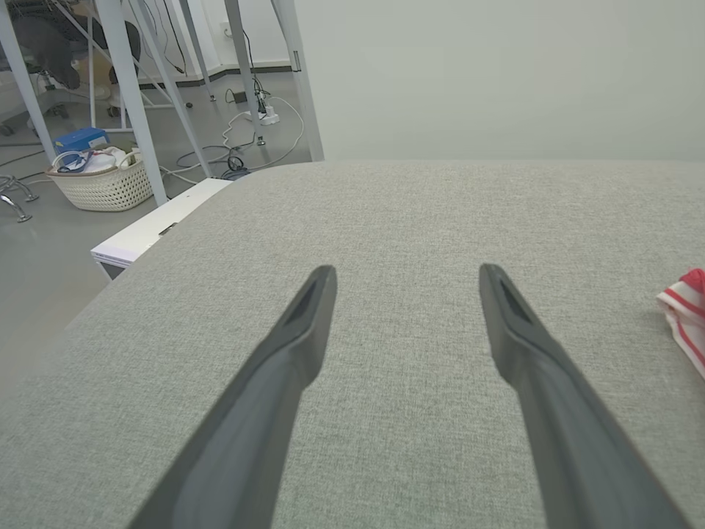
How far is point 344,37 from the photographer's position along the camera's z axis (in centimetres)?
60.6

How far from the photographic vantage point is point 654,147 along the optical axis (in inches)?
21.91

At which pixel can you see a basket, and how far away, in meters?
[103,180], 1.241 meters

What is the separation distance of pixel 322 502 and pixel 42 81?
3.20 meters

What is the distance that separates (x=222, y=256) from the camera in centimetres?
34.0

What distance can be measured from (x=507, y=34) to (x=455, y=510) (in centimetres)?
63.4

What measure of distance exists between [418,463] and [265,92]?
2513 millimetres

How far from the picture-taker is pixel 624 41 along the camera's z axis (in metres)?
0.48

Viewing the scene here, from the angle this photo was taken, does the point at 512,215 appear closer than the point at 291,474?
No

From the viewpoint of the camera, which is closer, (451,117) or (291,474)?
(291,474)

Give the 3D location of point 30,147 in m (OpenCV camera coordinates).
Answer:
(-1.863, -0.681, 2.173)

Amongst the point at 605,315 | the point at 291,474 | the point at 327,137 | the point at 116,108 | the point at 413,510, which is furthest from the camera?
the point at 116,108

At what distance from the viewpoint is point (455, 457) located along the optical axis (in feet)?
0.57

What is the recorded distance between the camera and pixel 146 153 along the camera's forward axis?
1.06 metres

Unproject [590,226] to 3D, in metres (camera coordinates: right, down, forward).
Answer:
(0.199, -0.032, 0.277)

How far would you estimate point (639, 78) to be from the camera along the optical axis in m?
0.50

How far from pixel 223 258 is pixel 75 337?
12.6 centimetres

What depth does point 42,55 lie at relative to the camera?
1949 millimetres
